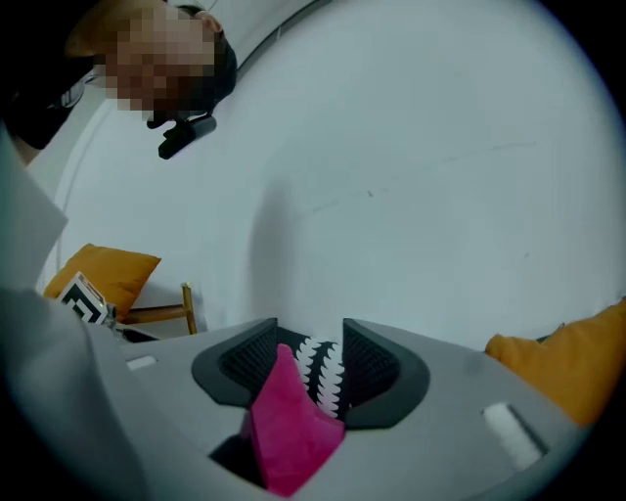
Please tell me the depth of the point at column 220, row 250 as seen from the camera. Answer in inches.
27in
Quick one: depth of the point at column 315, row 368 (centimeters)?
23cm
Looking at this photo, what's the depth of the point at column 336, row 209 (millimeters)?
280mm
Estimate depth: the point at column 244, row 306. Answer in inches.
20in
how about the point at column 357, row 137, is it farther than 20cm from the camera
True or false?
true
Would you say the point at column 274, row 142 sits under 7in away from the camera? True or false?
false
